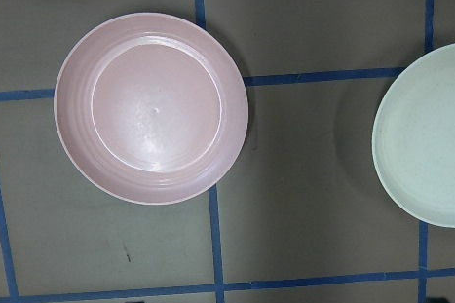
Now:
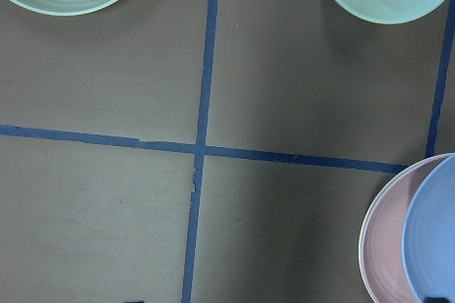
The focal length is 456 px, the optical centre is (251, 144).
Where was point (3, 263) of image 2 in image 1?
[36, 224]
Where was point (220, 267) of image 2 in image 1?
[243, 195]
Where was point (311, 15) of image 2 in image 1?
out of view
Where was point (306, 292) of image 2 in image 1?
[328, 206]
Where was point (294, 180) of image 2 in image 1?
[301, 99]
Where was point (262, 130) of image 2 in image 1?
[262, 54]
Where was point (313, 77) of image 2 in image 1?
out of view
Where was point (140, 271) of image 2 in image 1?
[168, 211]
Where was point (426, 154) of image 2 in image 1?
[425, 53]
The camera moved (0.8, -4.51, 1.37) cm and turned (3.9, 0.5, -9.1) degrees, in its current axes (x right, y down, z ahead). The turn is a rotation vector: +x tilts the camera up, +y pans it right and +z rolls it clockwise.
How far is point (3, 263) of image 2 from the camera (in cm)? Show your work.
In image 1: (36, 224)
Lens distortion: small
Without the rotation = (36, 224) rotated by (-3.9, -0.5, 9.1) degrees = (16, 221)
Shift in y = 221 - 263 = -42 px
Pixels from centre = 221 - 144 = 77 px
Depth = (focal length * move down - pixels from centre * move ahead) / shift = (456 * (-4.51) - 77 * 1.37) / (-42) = (-2056.56 - 105.49) / (-42) = -2162.05 / (-42) = 51.5 cm
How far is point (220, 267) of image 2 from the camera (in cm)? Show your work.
In image 1: (243, 195)
Lens distortion: small
Without the rotation = (243, 195) rotated by (-3.9, -0.5, 9.1) degrees = (228, 224)
Shift in y = 224 - 267 = -43 px
Pixels from centre = 224 - 144 = 80 px
Depth = (focal length * move down - pixels from centre * move ahead) / shift = (456 * (-4.51) - 80 * 1.37) / (-43) = (-2056.56 - 109.6) / (-43) = -2166.16 / (-43) = 50.4 cm
